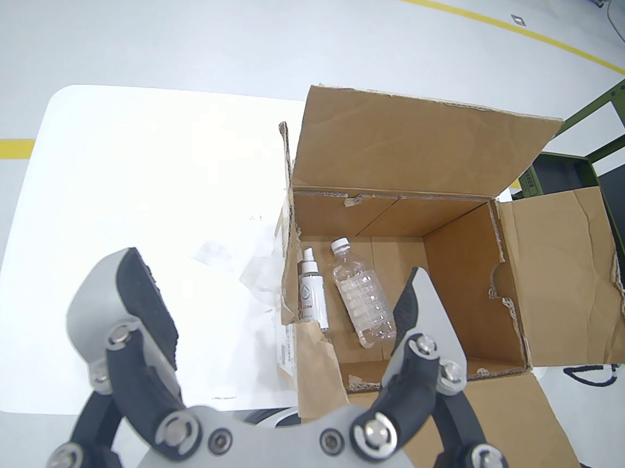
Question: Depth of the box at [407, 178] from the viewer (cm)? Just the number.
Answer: 32.6

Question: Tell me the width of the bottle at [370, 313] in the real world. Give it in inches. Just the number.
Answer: 2.5

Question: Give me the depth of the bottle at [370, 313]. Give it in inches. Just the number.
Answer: 16.1

